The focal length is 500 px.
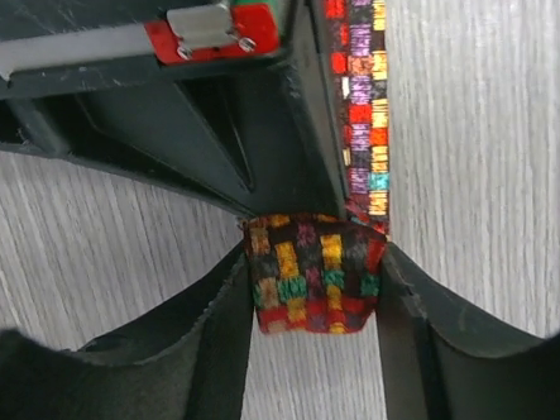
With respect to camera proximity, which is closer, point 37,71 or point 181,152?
point 37,71

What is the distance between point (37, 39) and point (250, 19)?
3.5cm

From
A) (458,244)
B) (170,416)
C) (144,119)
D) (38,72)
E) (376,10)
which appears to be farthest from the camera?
(458,244)

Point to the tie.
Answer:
[360,46]

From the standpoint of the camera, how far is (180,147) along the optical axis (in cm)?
12.2

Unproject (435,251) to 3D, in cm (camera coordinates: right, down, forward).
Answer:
(5.4, 1.4, 16.8)

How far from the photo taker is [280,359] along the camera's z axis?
0.187 m

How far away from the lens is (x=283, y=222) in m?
0.137

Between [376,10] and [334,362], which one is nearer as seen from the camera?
[376,10]

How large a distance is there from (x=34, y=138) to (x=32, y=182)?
67 millimetres

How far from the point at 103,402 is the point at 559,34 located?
15.6cm

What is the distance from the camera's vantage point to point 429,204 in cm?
16.3

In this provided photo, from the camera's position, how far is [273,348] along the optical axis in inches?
7.30

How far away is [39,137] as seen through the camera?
112 mm

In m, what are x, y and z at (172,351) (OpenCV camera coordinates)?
(-0.014, 0.019, 0.069)

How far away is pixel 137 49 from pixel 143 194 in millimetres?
93

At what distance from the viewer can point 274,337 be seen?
0.184 meters

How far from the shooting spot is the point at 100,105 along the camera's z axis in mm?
116
